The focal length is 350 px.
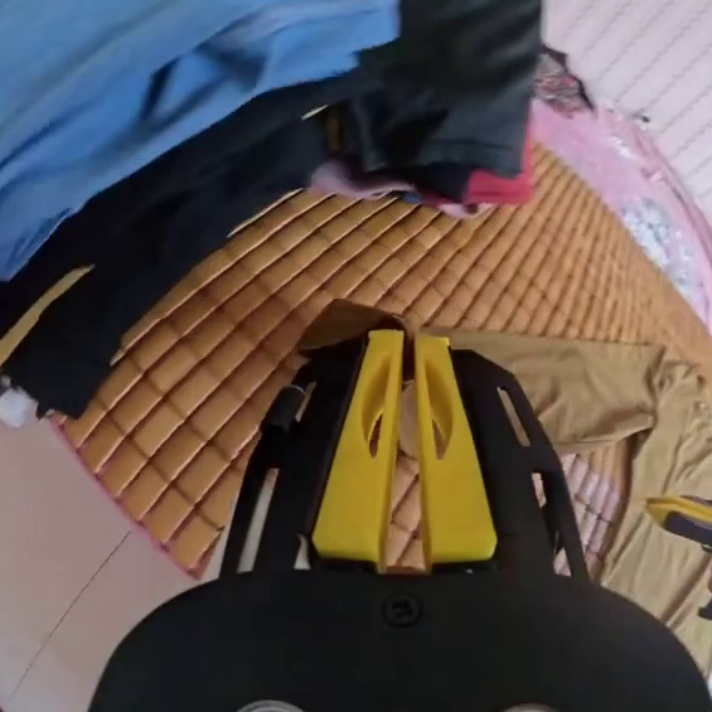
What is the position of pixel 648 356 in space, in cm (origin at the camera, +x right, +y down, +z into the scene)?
(58.3, 1.0, 55.2)

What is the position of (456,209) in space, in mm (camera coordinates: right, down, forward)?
(148, -221, 488)

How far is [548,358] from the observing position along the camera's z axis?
1.523ft

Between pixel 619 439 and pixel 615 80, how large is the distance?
6.398 ft

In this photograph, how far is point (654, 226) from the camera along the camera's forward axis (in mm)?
779

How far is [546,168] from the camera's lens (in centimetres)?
65.6

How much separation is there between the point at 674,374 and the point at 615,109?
56.45 inches

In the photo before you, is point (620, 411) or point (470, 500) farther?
point (620, 411)

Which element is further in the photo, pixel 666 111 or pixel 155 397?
pixel 666 111

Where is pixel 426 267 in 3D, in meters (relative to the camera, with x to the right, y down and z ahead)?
(0.094, -0.119, 0.460)

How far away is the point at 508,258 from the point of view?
51.0 centimetres

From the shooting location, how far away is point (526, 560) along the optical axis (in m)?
0.055

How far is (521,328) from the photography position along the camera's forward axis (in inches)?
18.51

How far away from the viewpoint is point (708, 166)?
3.569 ft

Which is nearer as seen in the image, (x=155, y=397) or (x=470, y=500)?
(x=470, y=500)

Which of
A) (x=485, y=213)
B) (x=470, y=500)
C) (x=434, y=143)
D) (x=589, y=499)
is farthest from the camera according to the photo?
(x=485, y=213)

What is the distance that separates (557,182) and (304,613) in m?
0.871

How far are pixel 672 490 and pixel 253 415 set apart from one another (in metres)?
0.717

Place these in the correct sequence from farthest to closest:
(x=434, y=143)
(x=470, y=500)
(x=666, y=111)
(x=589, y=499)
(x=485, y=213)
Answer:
(x=666, y=111) → (x=485, y=213) → (x=589, y=499) → (x=434, y=143) → (x=470, y=500)

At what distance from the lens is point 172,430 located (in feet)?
1.072

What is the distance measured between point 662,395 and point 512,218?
1.549ft

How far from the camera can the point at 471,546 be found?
0.060m

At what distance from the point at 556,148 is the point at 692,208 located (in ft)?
3.339
